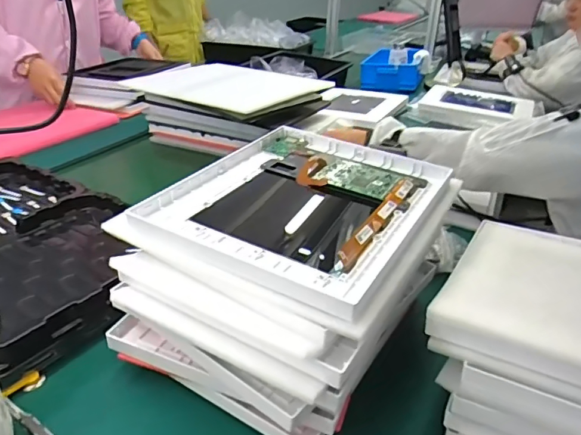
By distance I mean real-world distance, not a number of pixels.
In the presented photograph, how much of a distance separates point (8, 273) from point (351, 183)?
454 millimetres

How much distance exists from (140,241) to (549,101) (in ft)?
4.419

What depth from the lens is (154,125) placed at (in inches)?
44.53

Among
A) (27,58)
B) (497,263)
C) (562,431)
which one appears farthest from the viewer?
(27,58)

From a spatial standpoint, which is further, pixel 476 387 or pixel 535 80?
pixel 535 80

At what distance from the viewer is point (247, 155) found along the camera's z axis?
0.622 m

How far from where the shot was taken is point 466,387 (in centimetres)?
42.4

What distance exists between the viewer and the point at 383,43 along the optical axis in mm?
2305

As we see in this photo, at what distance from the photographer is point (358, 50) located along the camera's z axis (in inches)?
90.28

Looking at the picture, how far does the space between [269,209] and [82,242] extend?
2.181 ft

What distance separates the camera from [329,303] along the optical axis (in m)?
0.381

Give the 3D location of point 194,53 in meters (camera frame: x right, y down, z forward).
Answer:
(-0.516, -0.880, 2.507)

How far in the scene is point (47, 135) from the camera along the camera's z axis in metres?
1.131

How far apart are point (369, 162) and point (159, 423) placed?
0.406 metres

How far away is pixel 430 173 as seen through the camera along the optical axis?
0.601 metres

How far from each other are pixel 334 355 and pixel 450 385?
11.8 cm

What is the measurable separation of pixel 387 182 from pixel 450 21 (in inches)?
62.74

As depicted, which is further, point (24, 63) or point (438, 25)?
point (438, 25)

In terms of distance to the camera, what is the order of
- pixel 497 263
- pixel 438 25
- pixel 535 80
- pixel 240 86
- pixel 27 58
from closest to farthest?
pixel 497 263, pixel 240 86, pixel 27 58, pixel 535 80, pixel 438 25

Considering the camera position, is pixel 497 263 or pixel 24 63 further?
pixel 24 63

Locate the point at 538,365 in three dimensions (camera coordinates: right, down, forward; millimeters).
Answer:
(207, 123, 389)

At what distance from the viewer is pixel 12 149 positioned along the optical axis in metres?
1.063

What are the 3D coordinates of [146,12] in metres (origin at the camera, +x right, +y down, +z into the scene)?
(-0.692, -0.987, 2.250)
